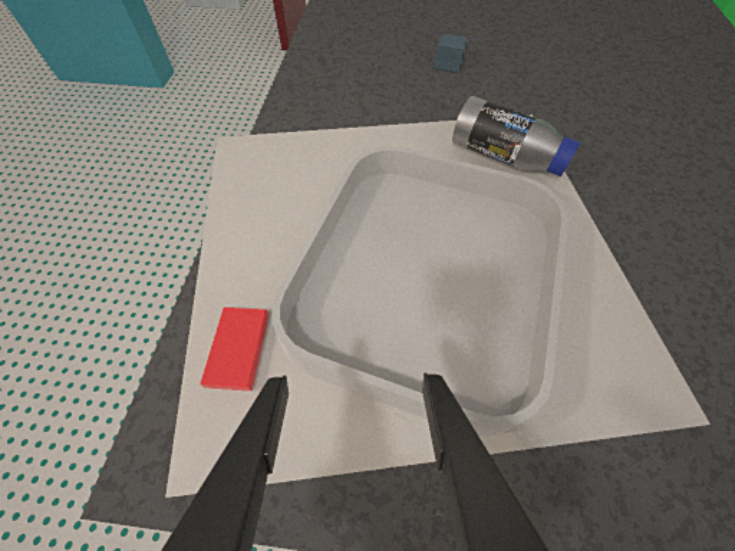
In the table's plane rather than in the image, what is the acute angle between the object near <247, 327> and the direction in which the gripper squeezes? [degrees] 85 degrees
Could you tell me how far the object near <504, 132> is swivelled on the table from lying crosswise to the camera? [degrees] 33 degrees
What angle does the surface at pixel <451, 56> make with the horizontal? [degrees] 90 degrees
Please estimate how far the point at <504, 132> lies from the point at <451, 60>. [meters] 0.159 m
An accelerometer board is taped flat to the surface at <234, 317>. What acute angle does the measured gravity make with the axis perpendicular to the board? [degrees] 0 degrees
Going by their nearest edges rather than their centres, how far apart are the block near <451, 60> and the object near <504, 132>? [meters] 0.099 m
